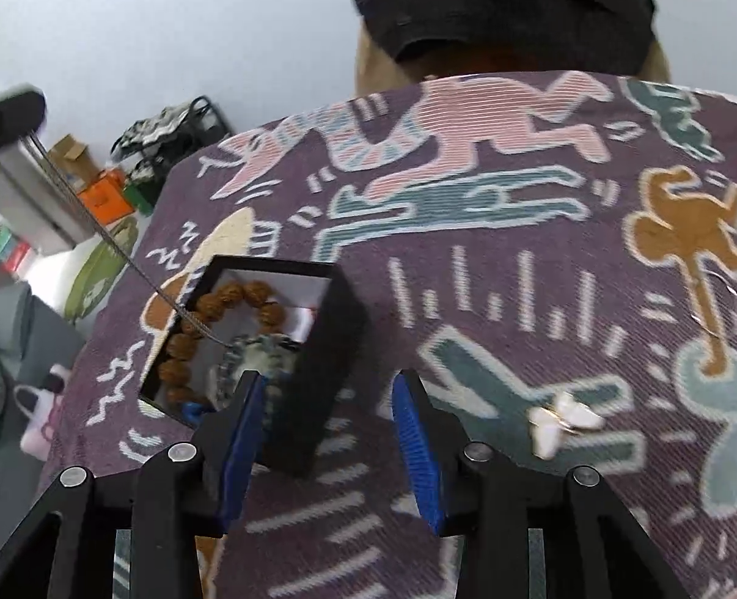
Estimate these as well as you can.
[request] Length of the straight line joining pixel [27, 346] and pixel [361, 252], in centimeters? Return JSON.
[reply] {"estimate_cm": 144.6}
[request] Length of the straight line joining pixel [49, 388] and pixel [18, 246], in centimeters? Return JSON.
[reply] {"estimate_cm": 256.1}
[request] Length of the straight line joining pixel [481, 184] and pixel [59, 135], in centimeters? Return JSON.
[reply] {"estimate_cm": 263.6}
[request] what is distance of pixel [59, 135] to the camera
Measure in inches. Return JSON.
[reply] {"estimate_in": 64.5}
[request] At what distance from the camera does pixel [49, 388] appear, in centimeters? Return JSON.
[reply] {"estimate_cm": 101.7}
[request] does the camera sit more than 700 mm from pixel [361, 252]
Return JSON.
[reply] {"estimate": false}
